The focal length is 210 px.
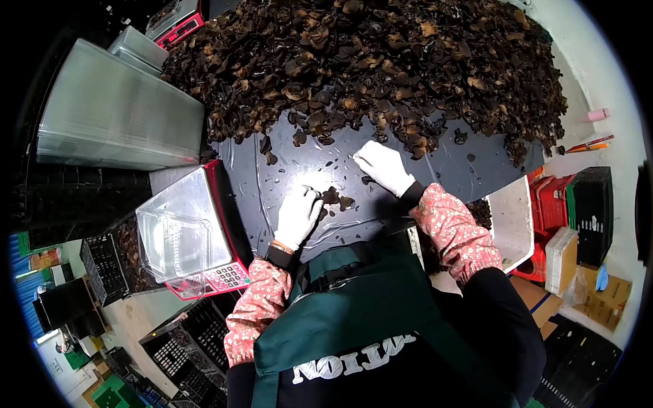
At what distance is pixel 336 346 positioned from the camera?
18.9cm

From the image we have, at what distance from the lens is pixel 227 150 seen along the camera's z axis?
507 mm

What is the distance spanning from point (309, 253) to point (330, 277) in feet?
0.480

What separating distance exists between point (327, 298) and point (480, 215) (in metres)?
1.038

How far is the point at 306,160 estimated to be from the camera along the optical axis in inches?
19.50

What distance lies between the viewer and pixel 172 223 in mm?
405

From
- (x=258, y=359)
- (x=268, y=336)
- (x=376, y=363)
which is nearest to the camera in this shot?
(x=376, y=363)

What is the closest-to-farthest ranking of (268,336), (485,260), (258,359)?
(258,359), (268,336), (485,260)

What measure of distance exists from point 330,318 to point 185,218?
39.0cm

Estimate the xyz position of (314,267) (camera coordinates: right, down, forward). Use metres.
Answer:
(-0.027, 0.134, 0.430)

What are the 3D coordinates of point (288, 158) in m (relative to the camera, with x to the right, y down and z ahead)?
(-0.092, -0.111, 0.497)

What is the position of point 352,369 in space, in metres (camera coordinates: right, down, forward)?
(0.026, 0.167, 0.163)

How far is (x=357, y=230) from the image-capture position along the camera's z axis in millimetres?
494

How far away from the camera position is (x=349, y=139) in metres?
0.491

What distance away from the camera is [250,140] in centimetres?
50.2

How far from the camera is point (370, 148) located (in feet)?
1.454

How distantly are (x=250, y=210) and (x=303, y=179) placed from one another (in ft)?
0.514

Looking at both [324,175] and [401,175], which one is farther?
[324,175]

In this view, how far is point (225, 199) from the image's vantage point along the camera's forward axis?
1.536 feet

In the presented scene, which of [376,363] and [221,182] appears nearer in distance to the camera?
[376,363]

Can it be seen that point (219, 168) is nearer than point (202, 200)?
No

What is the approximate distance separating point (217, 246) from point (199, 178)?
15.4 cm

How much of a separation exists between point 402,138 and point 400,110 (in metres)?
0.079
